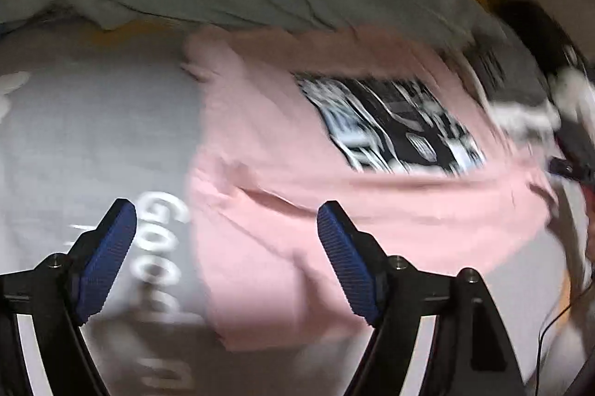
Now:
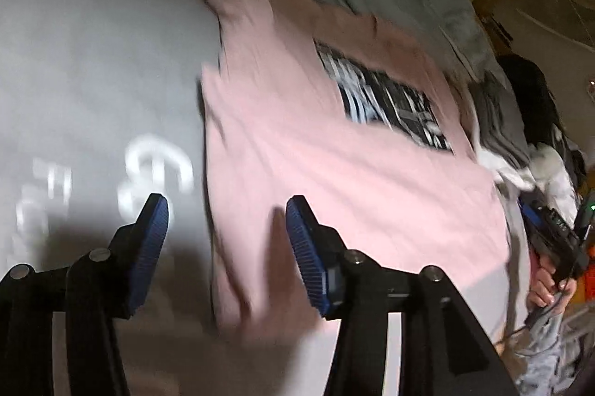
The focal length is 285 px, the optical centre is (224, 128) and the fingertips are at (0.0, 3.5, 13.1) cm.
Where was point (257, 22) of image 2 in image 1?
[228, 77]
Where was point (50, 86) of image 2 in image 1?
[76, 170]
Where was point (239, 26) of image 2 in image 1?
[213, 85]
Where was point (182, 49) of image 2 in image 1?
[170, 119]
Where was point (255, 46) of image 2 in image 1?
[230, 98]
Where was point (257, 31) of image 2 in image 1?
[230, 85]
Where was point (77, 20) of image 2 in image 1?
[86, 116]
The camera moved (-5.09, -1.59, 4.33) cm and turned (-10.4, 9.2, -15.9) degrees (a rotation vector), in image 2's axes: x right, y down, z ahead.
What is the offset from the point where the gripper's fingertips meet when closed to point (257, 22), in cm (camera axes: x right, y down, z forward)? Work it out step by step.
Same point in image 1: (228, 77)
Lens distortion: small
Corrected for the turn = (228, 77) rotated by (10.4, -9.2, 15.9) degrees = (204, 18)
Disparity in x = 204 − 257 = -53 px
Pixels from centre = 204 − 224 = -20 px
Depth = (focal length × move right − pixels from centre × move ahead) ÷ disparity = (285 × (-5.09) − (-20) × 4.33) ÷ (-53) = (-1450.65 − (-86.6)) ÷ (-53) = -1364.05 ÷ (-53) = 25.7 cm
Right of the camera ≈ 3.2 cm
Down from the camera ≈ -10.1 cm
Offset = (right, down, depth) − fingertips = (3.2, -10.1, 25.7) − (0.0, 3.5, 13.1) = (3.2, -13.6, 12.6) cm
Between the fingers? no
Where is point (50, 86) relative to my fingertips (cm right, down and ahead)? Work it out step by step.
Same point in image 1: (76, 170)
Lens distortion: large, but it has little effect on this depth
Corrected for the turn = (76, 170) rotated by (10.4, -9.2, 15.9) degrees = (13, 67)
Disparity in x = 13 − 50 = -37 px
Pixels from centre = 13 − 224 = -211 px
Depth = (focal length × move right − pixels from centre × move ahead) ÷ disparity = (285 × (-5.09) − (-211) × 4.33) ÷ (-37) = (-1450.65 − (-913.63)) ÷ (-37) = -537.02 ÷ (-37) = 14.5 cm
Right of the camera ≈ -10.3 cm
Down from the camera ≈ -2.5 cm
Offset = (right, down, depth) − fingertips = (-10.3, -2.5, 14.5) − (0.0, 3.5, 13.1) = (-10.3, -6.0, 1.4) cm
Between the fingers? no
